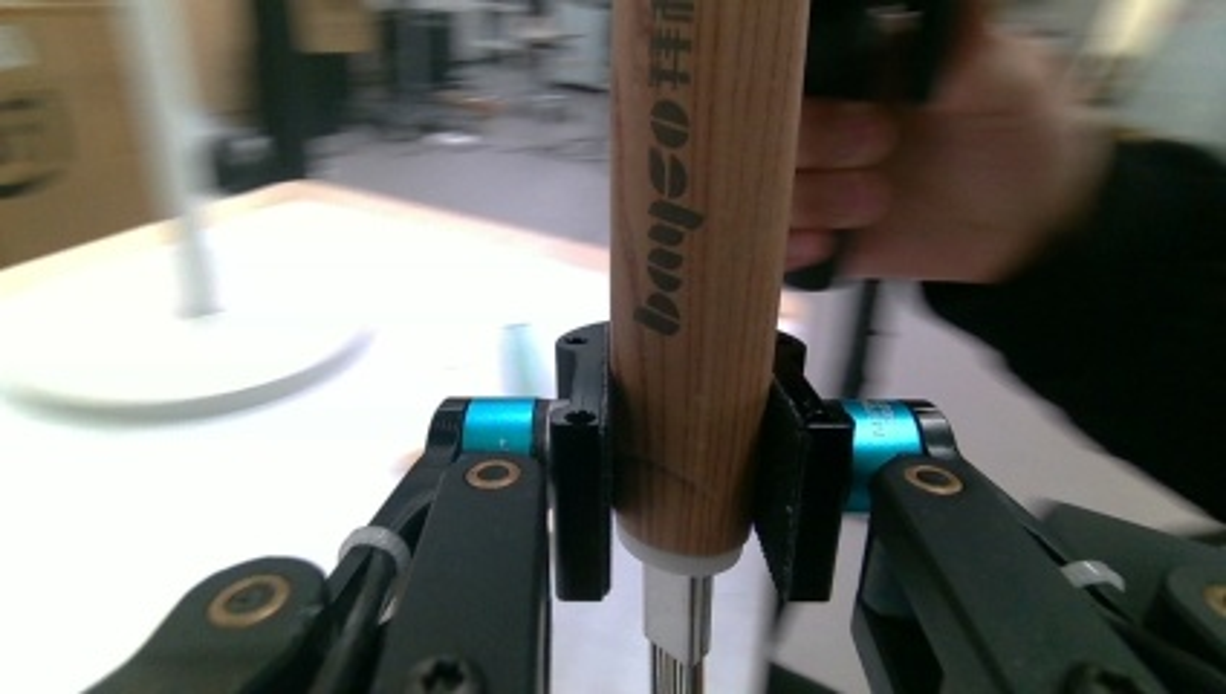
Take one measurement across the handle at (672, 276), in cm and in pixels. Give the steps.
Actual size ≈ 2.2 cm
Endpoints: (612, 275), (783, 278)
Apparent size = √((783 - 612)² + (278 - 275)²) = 171 px
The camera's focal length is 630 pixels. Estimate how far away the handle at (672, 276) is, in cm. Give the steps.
Depth = focal length · actual size / apparent size = 630 · 2.2 / 171 = 8.1 cm
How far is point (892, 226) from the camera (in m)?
0.188
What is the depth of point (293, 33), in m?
1.249
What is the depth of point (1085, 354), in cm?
21.4
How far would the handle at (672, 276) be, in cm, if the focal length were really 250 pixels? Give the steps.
Depth = focal length · actual size / apparent size = 250 · 2.2 / 171 = 3.2 cm
